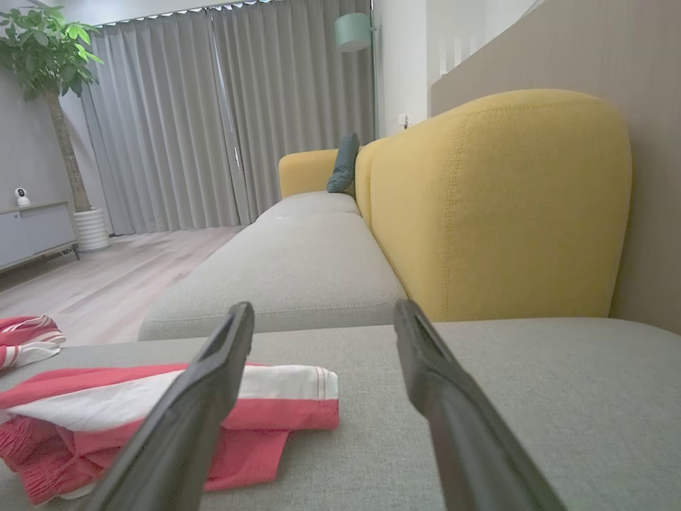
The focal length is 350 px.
Which is nearer to the camera, would you say: the surface at (397, 143) or the potted plant at (42, 50)? Answer: the surface at (397, 143)
Need to know how much deeper the surface at (64, 32) is than the surface at (403, 20). Report lengths in m. Answer: about 0.54 m
Is the surface at (467, 360) or the surface at (162, 347) the nearer one? Answer: the surface at (467, 360)
Camera-to-surface at (311, 82) range? Report lengths in m. Answer: about 3.64 m
camera to the surface at (373, 481) distance pls
Report lengths in m. Answer: about 0.23 m
What's the 3D distance the surface at (311, 82) to the potted plant at (42, 50)? Report lengths in m. Answer: about 2.28 m
